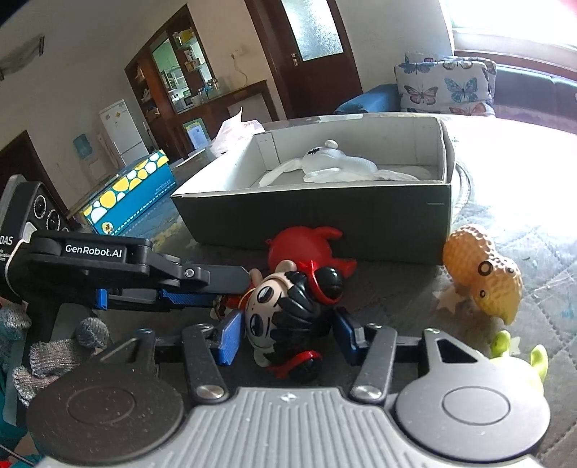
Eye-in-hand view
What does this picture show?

A black gripper is holding a dark, faceted object with red and white parts above a table scattered with colourful toys, in front of an open box.

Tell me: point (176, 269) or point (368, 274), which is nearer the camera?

point (176, 269)

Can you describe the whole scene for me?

A gripper reaches over a dark tabletop, with a faceted black, red and white object between its jaws and red, orange and green toys nearby. Behind them is an open box, white inside and dark outside, with a white plush-looking item in it. The room beyond has a wooden door, a framed mirror and a blue seat with a butterfly-patterned cushion.

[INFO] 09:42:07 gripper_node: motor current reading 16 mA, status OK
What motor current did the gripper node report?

16 mA

